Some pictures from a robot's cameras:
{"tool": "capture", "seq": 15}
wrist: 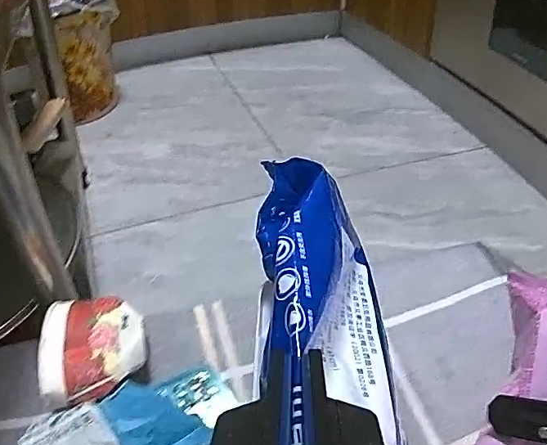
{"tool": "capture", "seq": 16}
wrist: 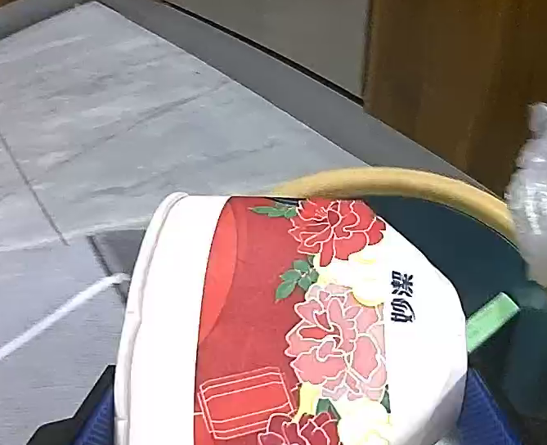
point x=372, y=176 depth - 14.5 in
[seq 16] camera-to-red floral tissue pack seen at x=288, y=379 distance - 4.2 in
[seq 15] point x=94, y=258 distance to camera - 31.7 in
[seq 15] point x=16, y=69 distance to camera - 50.0 in
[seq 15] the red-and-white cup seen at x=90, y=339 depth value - 13.7 in
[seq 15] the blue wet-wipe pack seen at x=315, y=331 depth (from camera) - 5.1 in
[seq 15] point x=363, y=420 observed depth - 3.6 in
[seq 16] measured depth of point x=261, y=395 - 4.1 in
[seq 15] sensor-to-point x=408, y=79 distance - 51.0 in
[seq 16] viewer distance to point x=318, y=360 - 4.3 in
